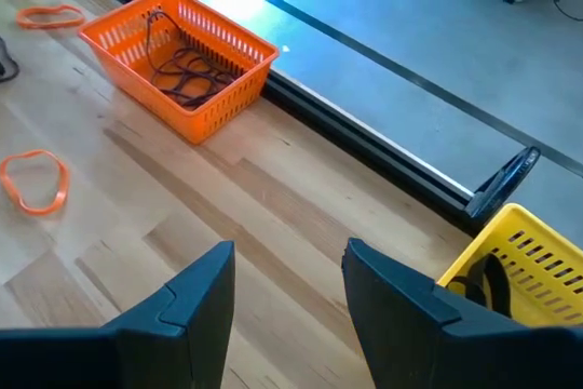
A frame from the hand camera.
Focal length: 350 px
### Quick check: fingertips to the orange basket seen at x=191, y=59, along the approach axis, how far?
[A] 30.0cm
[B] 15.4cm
A

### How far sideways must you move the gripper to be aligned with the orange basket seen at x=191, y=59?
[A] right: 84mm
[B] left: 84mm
B

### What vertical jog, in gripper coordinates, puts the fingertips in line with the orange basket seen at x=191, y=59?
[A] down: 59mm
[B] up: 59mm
B

